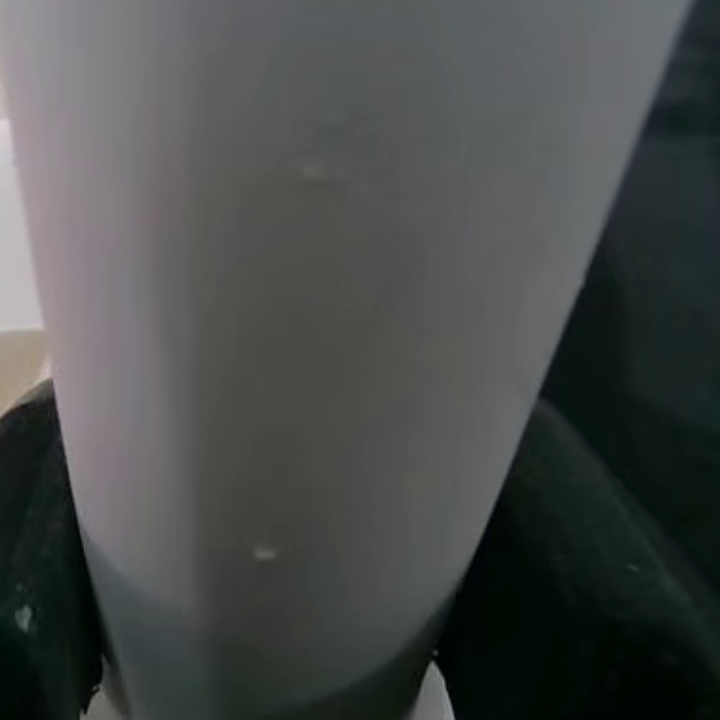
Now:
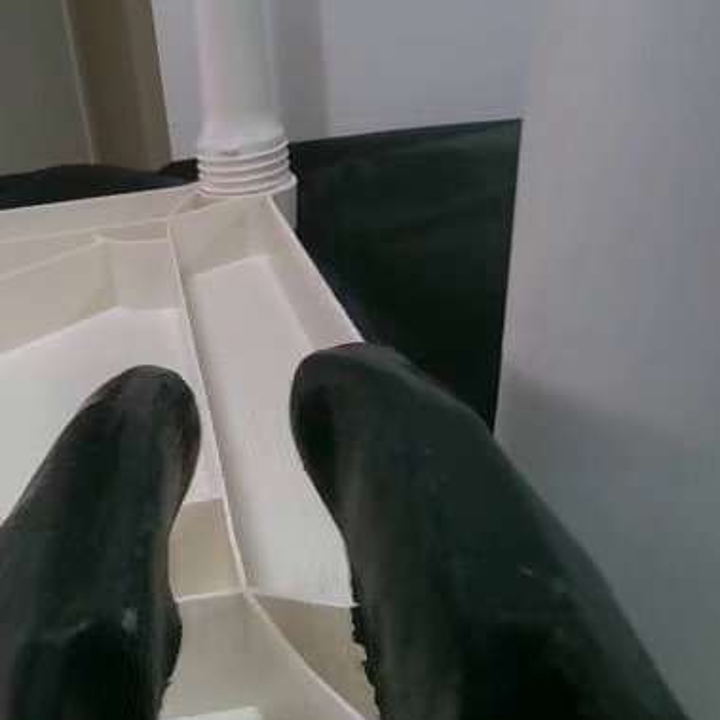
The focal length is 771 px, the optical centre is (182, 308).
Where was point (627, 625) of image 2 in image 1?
on the gripper
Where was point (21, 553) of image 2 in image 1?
on the gripper
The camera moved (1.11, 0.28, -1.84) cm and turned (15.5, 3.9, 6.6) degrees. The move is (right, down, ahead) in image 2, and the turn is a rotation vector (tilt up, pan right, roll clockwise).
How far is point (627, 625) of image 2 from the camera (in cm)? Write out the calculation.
Same point in image 1: it moves with the camera, so can't triangulate
Depth by eye ≈ 6.2 cm
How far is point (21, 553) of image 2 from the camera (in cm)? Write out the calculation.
Same point in image 1: it moves with the camera, so can't triangulate
Depth by eye ≈ 6.5 cm
